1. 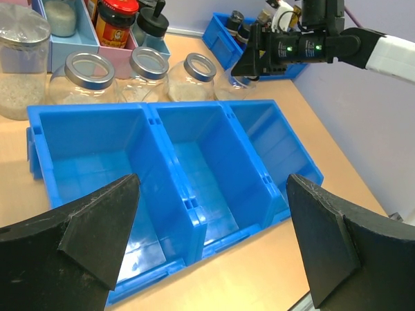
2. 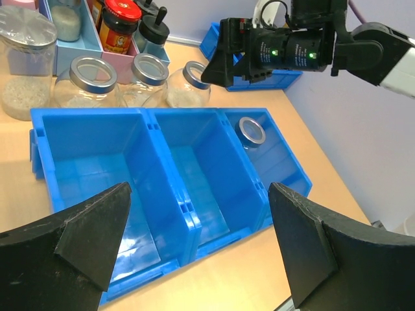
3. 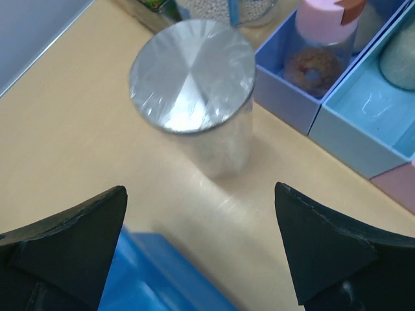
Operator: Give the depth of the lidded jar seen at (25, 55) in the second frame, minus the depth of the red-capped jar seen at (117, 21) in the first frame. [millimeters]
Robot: -167
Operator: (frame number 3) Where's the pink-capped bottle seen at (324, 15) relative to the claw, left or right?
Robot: right
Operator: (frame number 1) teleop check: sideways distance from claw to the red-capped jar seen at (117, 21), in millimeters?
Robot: left 181
